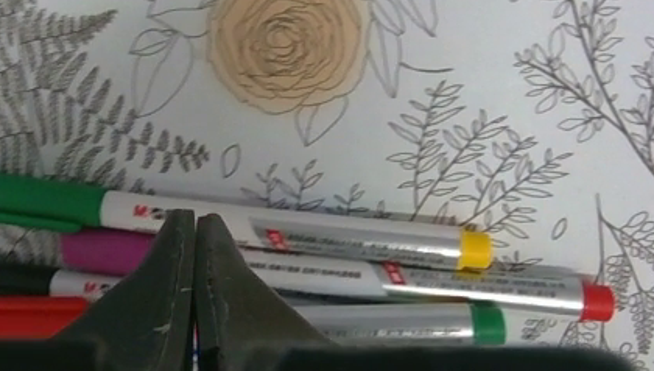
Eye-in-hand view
I want to know how far the surface at (218, 158) is from the camera.
A: 17.9 cm
B: 12.8 cm
A: 17.9 cm
Estimate, in the real 3D scene, the distance from the surface at (253, 261) to the surface at (643, 264).
A: 9.6 cm
B: 5.1 cm
A: 9.6 cm
How far away from the viewer does the surface at (643, 264) sit?
A: 8.5 cm
B: 4.0 cm
C: 18.3 cm
C: 18.3 cm
Report the depth value at the surface at (523, 74).
A: 17.0 cm
B: 30.0 cm
A: 17.0 cm
Work out how far the surface at (11, 282) is from the camera's viewpoint.
A: 11.6 cm
B: 7.5 cm
C: 18.1 cm
C: 18.1 cm
Determine the distance from the surface at (11, 282) to the surface at (39, 295).
0.9 cm.
